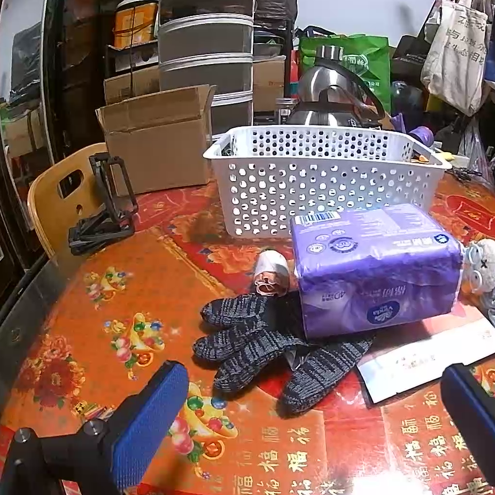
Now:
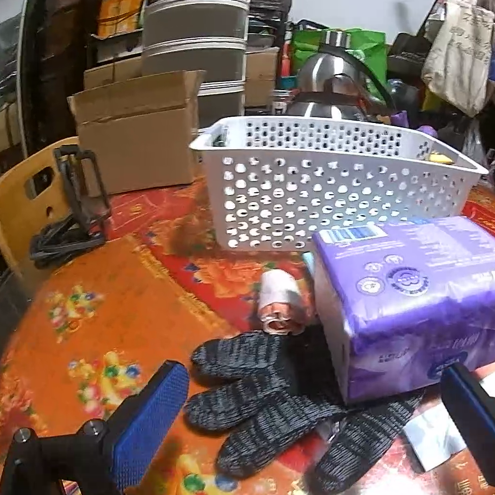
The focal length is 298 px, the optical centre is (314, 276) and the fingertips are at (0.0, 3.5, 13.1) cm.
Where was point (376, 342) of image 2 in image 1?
[317, 284]
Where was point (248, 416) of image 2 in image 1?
[238, 349]
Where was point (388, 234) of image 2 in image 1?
[341, 217]
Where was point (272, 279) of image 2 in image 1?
[266, 256]
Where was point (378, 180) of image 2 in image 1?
[370, 179]
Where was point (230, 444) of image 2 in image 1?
[223, 368]
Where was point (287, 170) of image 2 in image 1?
[286, 173]
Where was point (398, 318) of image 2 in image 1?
[331, 268]
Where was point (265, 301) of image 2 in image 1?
[258, 271]
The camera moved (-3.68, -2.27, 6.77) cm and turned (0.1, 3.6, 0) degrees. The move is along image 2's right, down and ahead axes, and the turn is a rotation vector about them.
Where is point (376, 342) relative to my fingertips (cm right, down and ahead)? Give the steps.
In image 1: (317, 284)
Lens distortion: small
With the camera's turn undone = (317, 284) rotated by (-0.1, -3.6, 0) degrees = (298, 285)
Shift in x = 298 − 376 = -78 px
Pixels from centre = 298 − 314 = -16 px
Depth = (focal length × move right − pixels from centre × move ahead) ÷ shift = (298 × (-3.68) − (-16) × 6.77) ÷ (-78) = (-1096.64 − (-108.32)) ÷ (-78) = -988.32 ÷ (-78) = 12.7 cm
Right of the camera = (x − centre x) × depth ÷ focal length = (376 − 314) × 12.7 ÷ 298 = 2.6 cm
Down from the camera = (y − centre y) × depth ÷ focal length = (342 − 276) × 12.7 ÷ 298 = 2.8 cm
From the fingertips = (right, down, depth) − fingertips = (2.6, 2.8, 12.7) − (0.0, 3.5, 13.1) = (2.6, -0.7, -0.4) cm
Between the fingers? maybe
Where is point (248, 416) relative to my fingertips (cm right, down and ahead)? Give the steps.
In image 1: (238, 349)
Lens distortion: too large to triangulate
Depth by eye ≈ 15.8 cm
Right of the camera ≈ -3.9 cm
Down from the camera ≈ 8.2 cm
From the fingertips = (right, down, depth) − fingertips = (-3.9, 8.2, 15.8) − (0.0, 3.5, 13.1) = (-3.9, 4.7, 2.7) cm
Between the fingers? no
